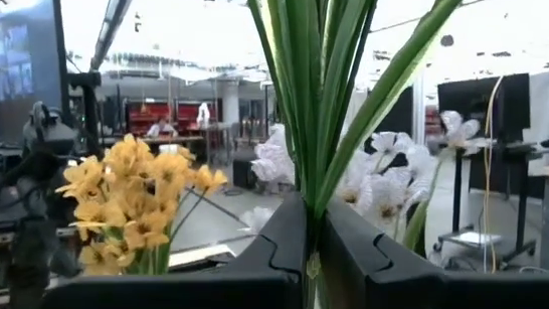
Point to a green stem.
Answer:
(362, 110)

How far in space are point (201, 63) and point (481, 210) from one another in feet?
12.830

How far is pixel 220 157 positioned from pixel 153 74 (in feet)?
4.861

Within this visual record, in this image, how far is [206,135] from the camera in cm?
474.8

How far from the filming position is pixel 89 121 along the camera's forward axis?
1.283 metres

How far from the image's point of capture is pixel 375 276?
0.062 meters

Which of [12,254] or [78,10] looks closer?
[12,254]

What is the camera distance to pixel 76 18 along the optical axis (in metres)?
3.554

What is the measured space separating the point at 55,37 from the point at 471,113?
2.733 meters

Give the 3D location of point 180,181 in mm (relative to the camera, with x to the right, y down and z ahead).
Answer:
(-86, 25, 300)

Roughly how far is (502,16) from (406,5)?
120.3 cm

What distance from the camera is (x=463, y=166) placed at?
3155 millimetres

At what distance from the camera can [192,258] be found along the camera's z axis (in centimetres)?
75.9

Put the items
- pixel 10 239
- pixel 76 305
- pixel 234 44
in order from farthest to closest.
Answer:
pixel 234 44 > pixel 10 239 > pixel 76 305

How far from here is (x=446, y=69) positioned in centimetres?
422.9

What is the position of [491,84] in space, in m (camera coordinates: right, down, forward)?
(1.649, -0.536, 2.434)

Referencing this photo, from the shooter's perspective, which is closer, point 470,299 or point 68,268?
point 470,299

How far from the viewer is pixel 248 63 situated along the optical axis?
16.112ft
